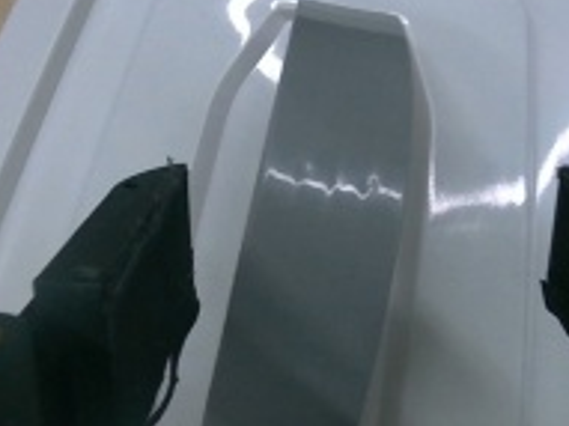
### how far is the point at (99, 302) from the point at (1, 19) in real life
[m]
0.315m

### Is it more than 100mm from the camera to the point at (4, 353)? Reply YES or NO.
NO

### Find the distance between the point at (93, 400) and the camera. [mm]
73mm

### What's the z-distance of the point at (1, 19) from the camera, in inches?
13.2in

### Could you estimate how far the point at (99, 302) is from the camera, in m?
0.070m

